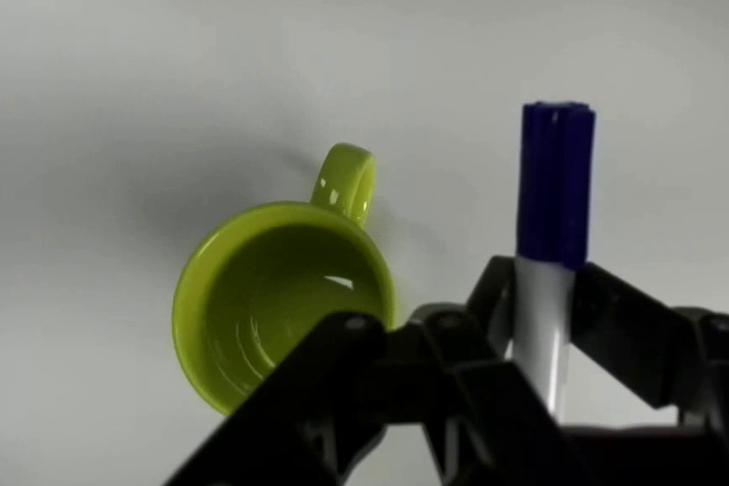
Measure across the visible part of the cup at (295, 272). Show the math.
Real span ≈ 8.2 cm
Opposite edges: (172, 338), (367, 234)
Span in the image = √((367 - 172)² + (338 - 234)²) = 221 px
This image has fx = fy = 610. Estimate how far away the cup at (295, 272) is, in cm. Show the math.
Depth = focal length × real span / span in the image = 610 × 8.2 / 221 = 22.6 cm
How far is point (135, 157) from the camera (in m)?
0.336
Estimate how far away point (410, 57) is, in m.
0.348
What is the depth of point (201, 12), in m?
0.349
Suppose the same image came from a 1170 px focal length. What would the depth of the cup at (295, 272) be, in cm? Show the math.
Depth = focal length × real span / span in the image = 1170 × 8.2 / 221 = 43.4 cm
